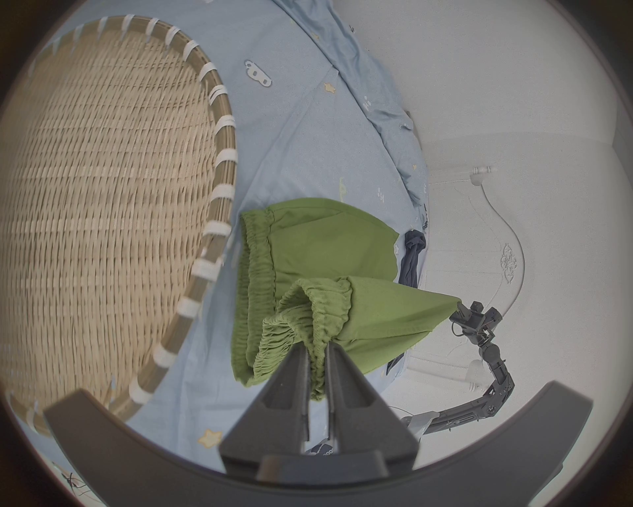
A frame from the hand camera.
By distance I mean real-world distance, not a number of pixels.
Straight-line distance, the point at (416, 383) to the point at (221, 344)? Round it.

approximately 111cm

Camera-to-point at (416, 383) range? Round it.

approximately 75cm

What's the camera's distance to the point at (445, 145)? Round it.

approximately 116cm

depth from camera for the point at (422, 359)
Round it.

approximately 79cm

Find the distance between the point at (445, 145) and the point at (322, 166). Round it.

approximately 170cm

depth of the point at (221, 344)
Round it.

approximately 15cm

